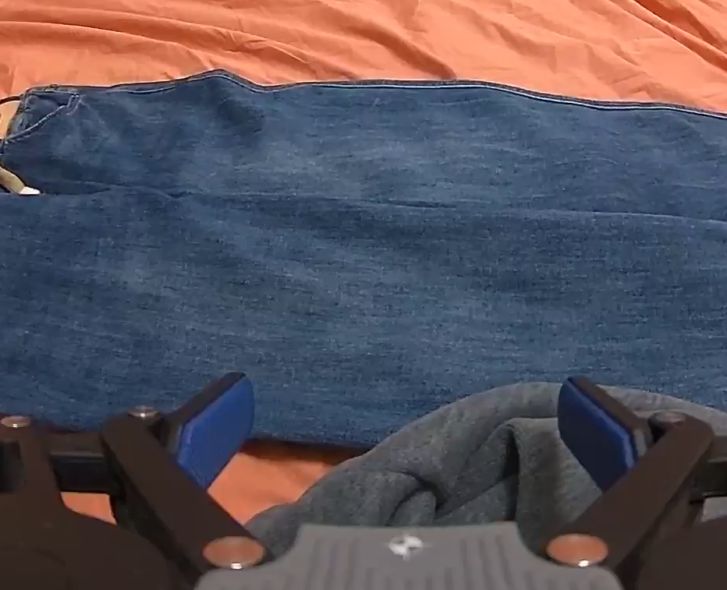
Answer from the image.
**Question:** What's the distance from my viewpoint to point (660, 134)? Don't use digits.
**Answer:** Forty-nine centimetres

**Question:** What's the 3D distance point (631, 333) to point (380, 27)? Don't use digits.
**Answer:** Forty-three centimetres

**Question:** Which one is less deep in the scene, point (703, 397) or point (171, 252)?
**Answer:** Point (703, 397)

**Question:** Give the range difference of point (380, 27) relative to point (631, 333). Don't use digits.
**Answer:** Twenty-four centimetres

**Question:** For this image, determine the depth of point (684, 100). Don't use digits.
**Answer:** Fifty-three centimetres

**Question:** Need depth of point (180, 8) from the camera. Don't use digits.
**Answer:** Sixty-four centimetres

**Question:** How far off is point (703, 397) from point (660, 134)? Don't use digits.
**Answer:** Twenty-nine centimetres

